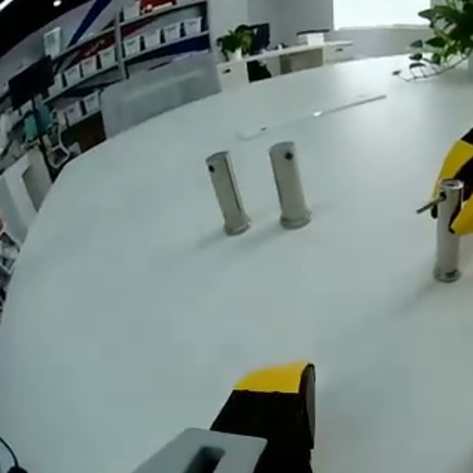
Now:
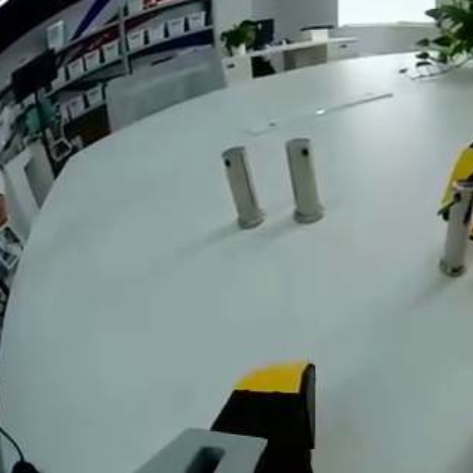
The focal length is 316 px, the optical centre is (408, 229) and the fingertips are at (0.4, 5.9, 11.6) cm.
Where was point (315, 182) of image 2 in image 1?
[301, 186]
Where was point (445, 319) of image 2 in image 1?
[438, 324]
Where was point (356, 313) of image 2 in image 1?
[345, 318]
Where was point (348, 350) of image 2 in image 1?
[344, 352]
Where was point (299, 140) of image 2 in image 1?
[283, 144]
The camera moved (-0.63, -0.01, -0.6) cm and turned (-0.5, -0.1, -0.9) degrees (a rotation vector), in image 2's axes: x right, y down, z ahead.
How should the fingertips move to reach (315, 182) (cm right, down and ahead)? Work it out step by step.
Same point in image 1: (301, 186)
Lens distortion: too large to triangulate
Estimated depth ~ 23.6 cm
Right of the camera ~ -7.2 cm
Down from the camera ~ -3.7 cm
From the fingertips = (right, down, depth) - fingertips = (-7.2, -3.7, 23.6) - (0.4, 5.9, 11.6) = (-7.6, -9.6, 12.0) cm
If I closed now, would that point be between the fingertips? no
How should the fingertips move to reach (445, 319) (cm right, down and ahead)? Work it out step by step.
Same point in image 1: (438, 324)
Lens distortion: small
With the camera's turn undone = (438, 324) rotated by (0.5, 0.1, 0.9) degrees = (437, 321)
Shift in x = 437 - 445 = -8 px, too small to triangulate
Estimated depth ~ 17.4 cm
Right of the camera ~ 2.1 cm
Down from the camera ~ 5.1 cm
From the fingertips = (right, down, depth) - fingertips = (2.1, 5.1, 17.4) - (0.4, 5.9, 11.6) = (1.7, -0.8, 5.8) cm
If I closed now, would that point be between the fingertips? no
